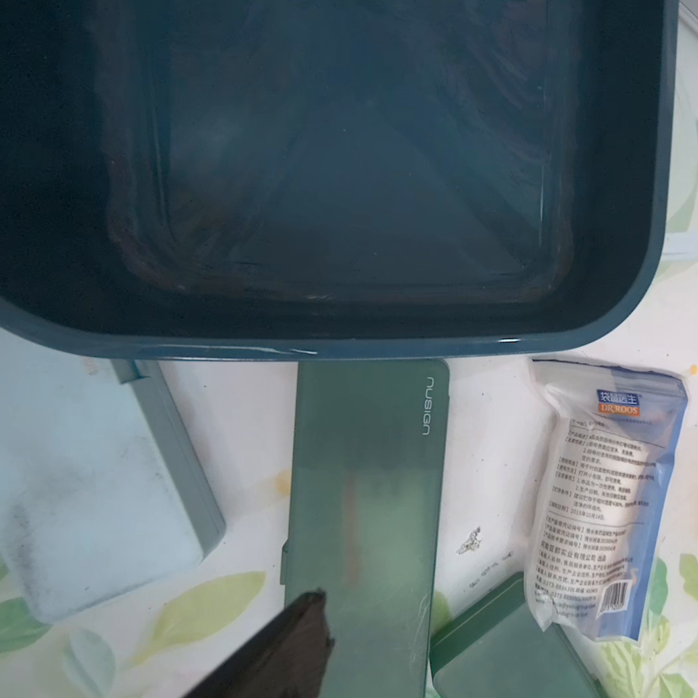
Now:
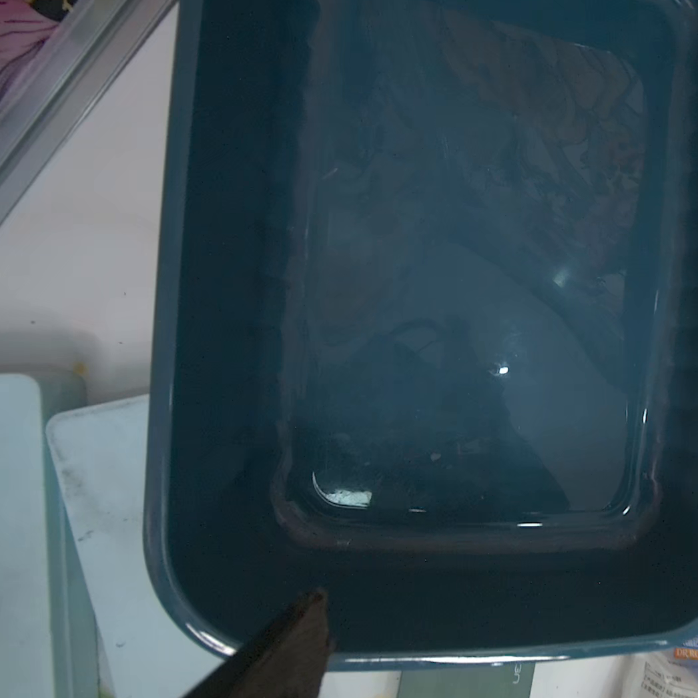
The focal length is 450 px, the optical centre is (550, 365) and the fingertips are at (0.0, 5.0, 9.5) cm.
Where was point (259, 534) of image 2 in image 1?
[81, 244]
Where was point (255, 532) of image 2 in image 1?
[75, 239]
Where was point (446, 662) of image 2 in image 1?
[316, 356]
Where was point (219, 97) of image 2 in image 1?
out of view
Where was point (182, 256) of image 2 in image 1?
out of view
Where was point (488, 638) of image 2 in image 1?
[367, 334]
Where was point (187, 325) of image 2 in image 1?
out of view
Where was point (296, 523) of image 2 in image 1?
[133, 248]
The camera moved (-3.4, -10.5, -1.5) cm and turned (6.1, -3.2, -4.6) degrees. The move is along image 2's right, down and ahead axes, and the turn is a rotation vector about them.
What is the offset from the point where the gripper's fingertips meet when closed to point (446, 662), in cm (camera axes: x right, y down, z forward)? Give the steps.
Match in image 1: (316, 356)
Lens distortion: small
Without the rotation = (316, 356) rotated by (-6.1, 3.2, 4.6) degrees = (346, 386)
Disparity in y = 386 − 662 = -276 px
Pixels from centre = 386 − 365 = 21 px
Depth = (focal length × move down − pixels from centre × move ahead) / disparity = (450 × (-10.5) − 21 × (-1.5)) / (-276) = (-4725 − (-31.5)) / (-276) = -4693.5 / (-276) = 17.0 cm
Right of the camera ≈ -3.9 cm
Down from the camera ≈ 10.5 cm
Offset = (right, down, depth) − fingertips = (-3.9, 10.5, 17.0) − (0.0, 5.0, 9.5) = (-3.9, 5.5, 7.5) cm
Would the fingertips close on that exact spot? no
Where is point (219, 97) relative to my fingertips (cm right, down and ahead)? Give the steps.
Match in image 1: out of view, so can't triangulate
Depth ≈ 17.6 cm
Right of the camera ≈ -12.9 cm
Down from the camera ≈ -9.8 cm
Offset = (right, down, depth) − fingertips = (-12.9, -9.8, 17.6) − (0.0, 5.0, 9.5) = (-12.9, -14.8, 8.1) cm
Would the fingertips close on that exact spot? no
